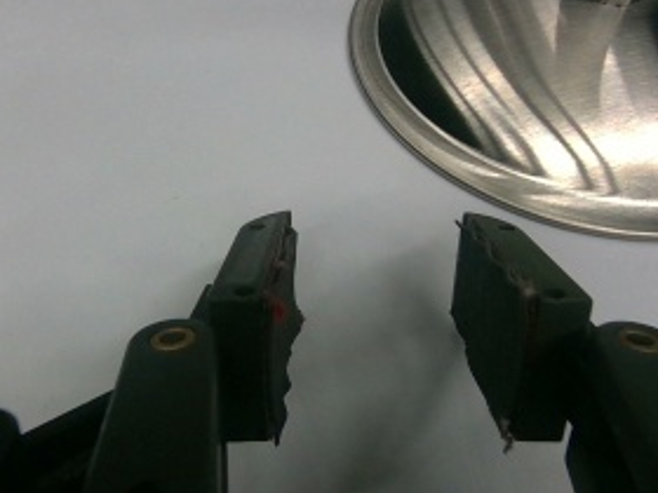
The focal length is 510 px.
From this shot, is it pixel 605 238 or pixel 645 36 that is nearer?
pixel 605 238

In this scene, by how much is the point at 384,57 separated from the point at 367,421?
0.104m

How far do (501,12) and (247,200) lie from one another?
0.336 ft

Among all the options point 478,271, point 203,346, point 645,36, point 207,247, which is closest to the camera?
point 203,346

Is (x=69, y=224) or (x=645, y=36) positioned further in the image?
(x=645, y=36)

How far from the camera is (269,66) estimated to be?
6.14 inches

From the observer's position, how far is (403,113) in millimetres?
140

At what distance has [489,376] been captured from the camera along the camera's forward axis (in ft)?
0.260

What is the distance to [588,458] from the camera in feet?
0.200

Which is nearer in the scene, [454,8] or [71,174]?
[71,174]

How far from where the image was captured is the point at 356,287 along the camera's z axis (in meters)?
0.116

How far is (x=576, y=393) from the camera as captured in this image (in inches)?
2.54

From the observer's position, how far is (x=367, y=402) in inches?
4.03

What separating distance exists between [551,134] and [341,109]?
0.057 meters

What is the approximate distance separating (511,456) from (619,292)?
0.046 m

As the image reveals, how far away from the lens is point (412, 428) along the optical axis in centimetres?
10.0

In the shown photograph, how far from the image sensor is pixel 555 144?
133 millimetres

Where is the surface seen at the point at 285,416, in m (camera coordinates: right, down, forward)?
(-0.008, 0.032, 0.096)

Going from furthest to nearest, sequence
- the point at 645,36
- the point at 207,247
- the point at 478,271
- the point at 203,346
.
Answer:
the point at 645,36 → the point at 207,247 → the point at 478,271 → the point at 203,346

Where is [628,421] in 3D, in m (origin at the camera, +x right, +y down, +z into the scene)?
(0.031, 0.018, 0.052)

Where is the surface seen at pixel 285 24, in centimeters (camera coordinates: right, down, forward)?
(-1.4, -7.3, 16.7)

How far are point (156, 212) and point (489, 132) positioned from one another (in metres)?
0.089

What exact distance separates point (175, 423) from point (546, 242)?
0.099 m
